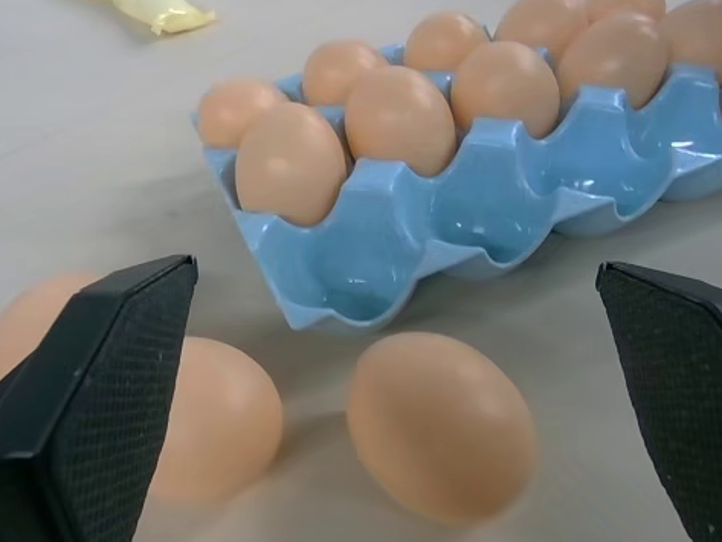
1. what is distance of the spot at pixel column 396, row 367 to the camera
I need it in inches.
5.6 in
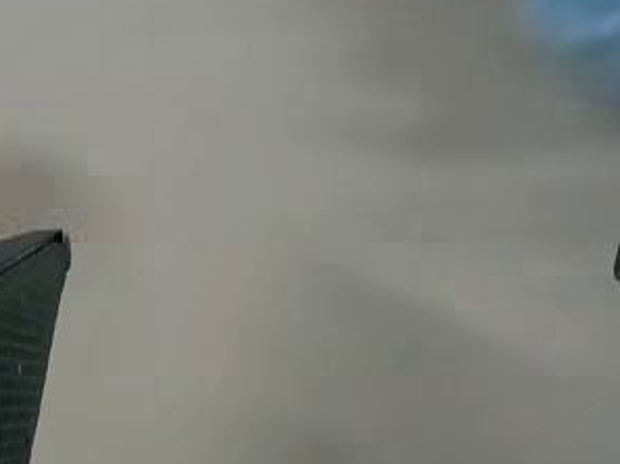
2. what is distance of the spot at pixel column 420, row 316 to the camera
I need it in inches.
5.1 in
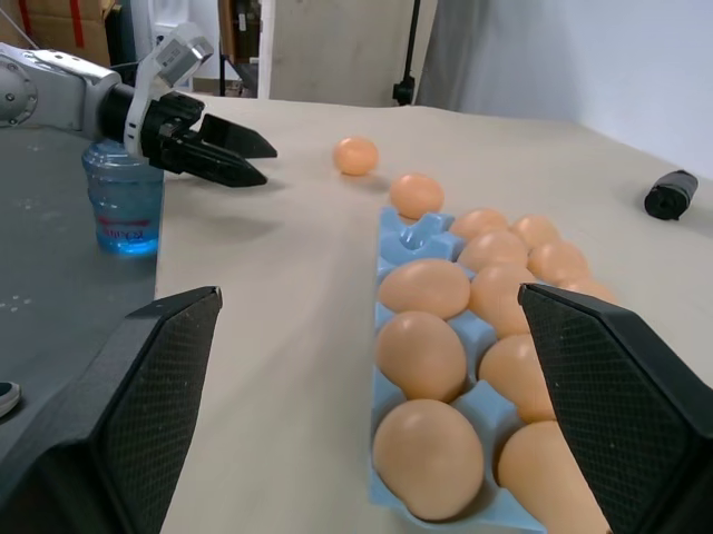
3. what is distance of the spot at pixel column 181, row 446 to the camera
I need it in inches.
3.0 in
